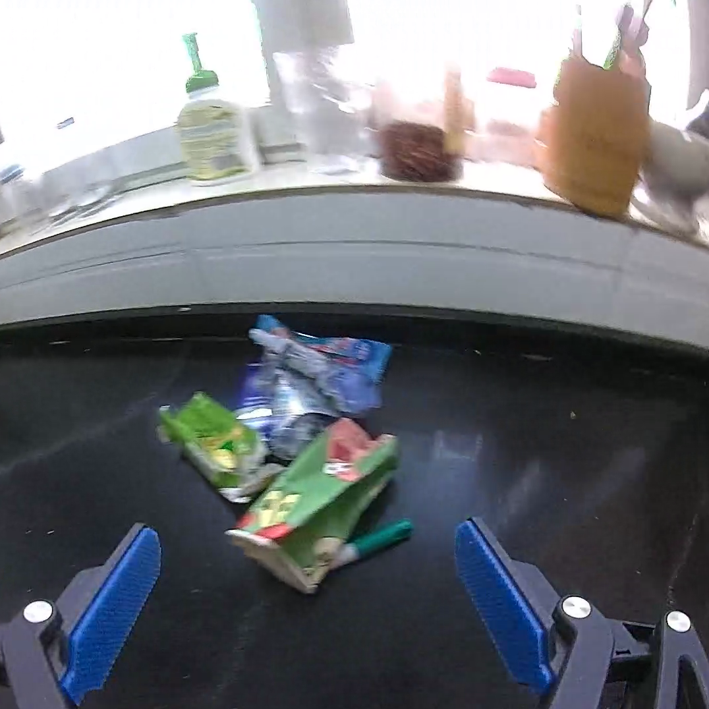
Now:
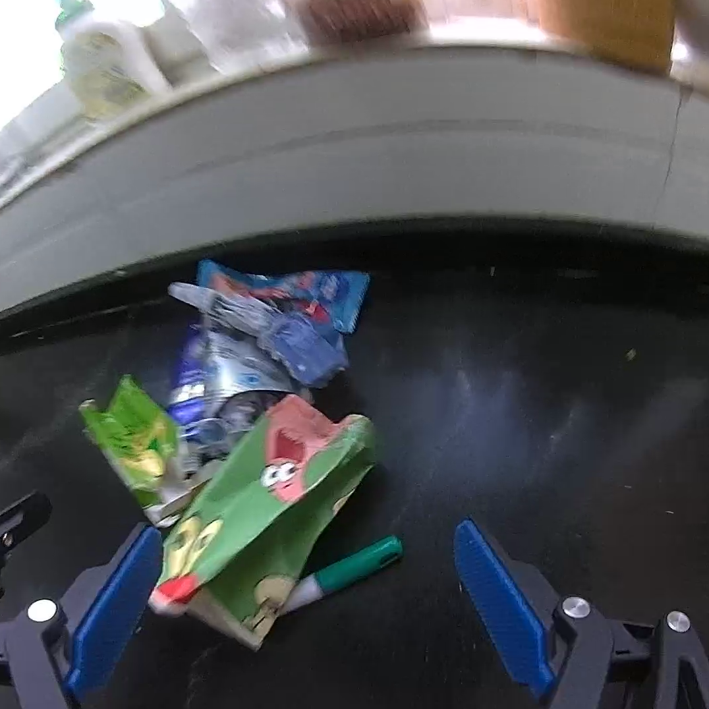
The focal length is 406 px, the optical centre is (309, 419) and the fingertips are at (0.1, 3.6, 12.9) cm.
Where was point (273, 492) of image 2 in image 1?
[336, 477]
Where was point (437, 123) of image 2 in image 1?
[455, 245]
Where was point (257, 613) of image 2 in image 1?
[313, 564]
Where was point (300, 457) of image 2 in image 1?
[349, 459]
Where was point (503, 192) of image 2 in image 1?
[492, 296]
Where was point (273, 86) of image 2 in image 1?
[349, 195]
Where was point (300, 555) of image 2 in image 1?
[347, 525]
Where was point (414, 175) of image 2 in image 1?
[432, 279]
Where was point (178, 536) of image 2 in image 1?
[264, 503]
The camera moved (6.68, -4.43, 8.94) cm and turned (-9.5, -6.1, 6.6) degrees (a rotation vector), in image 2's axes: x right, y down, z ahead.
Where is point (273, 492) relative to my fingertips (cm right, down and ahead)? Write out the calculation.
Same point in image 1: (336, 477)
Lens distortion: small
With the camera's turn undone = (336, 477) rotated by (9.5, 6.1, -6.6) degrees = (382, 404)
Shift in x = 382 − 273 = 109 px
Pixels from centre = 382 − 309 = 73 px
Depth = (focal length × move right − pixels from centre × move ahead) ÷ shift = (406 × 6.68 − 73 × 8.94) ÷ 109 = (2712.08 − 652.62) ÷ 109 = 2059.46 ÷ 109 = 18.9 cm
Right of the camera = (x − centre x) × depth ÷ focal length = (273 − 309) × 18.9 ÷ 406 = -1.7 cm
Down from the camera = (y − centre y) × depth ÷ focal length = (492 − 419) × 18.9 ÷ 406 = 3.4 cm
Offset = (right, down, depth) − fingertips = (-1.7, 3.4, 18.9) − (0.1, 3.6, 12.9) = (-1.8, -0.2, 6.0) cm
Would closing now pinch that exact spot? no
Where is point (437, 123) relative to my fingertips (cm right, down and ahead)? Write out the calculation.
Same point in image 1: (455, 245)
Lens distortion: too large to triangulate
Depth by eye ≈ 19.4 cm
Right of the camera ≈ 8.1 cm
Down from the camera ≈ -18.5 cm
Offset = (right, down, depth) − fingertips = (8.1, -18.5, 19.4) − (0.1, 3.6, 12.9) = (8.0, -22.1, 6.5) cm
Would closing now pinch that exact spot? no
